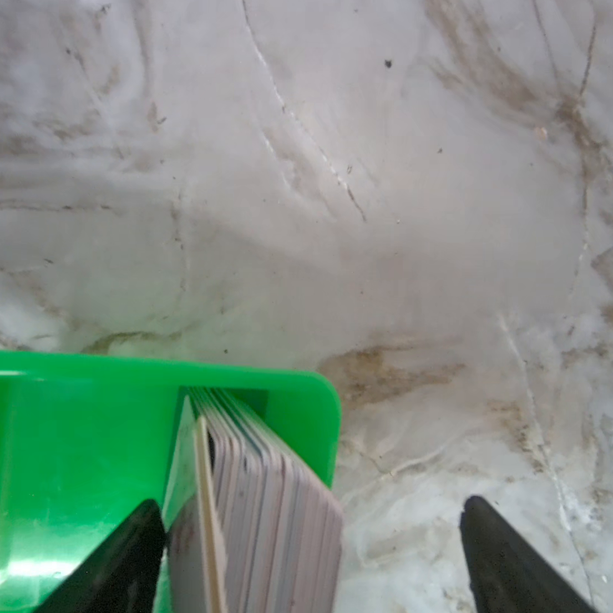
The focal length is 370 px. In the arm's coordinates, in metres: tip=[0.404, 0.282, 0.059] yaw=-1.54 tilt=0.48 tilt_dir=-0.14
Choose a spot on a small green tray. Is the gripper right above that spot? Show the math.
Small green tray: pixel (51, 485)
Spot straight below the gripper: (300, 454)
Gap right in the picture ≈ -0.082 m
Gap up in the picture ≈ -0.003 m
Picture right, in the arm's axes = (cos(yaw), sin(yaw)) = (cos(-1.54), sin(-1.54)) = (0.031, -1.000)
Picture up, in the arm's axes = (-sin(yaw), cos(yaw)) = (1.000, 0.031)
Move = gap right × picture right + gap up × picture up = -0.082 × (0.031, -1.000) + (-0.003) × (1.000, 0.031) = (-0.006, 0.082) m
Goal = tip + move = (0.404, 0.282) + (-0.006, 0.082) = (0.398, 0.364) m
Length of the move = √((-0.006)² + 0.082²) = 0.082 m
Lined up (within 0.02 m)? 0.082 ≥ 0.02, so no
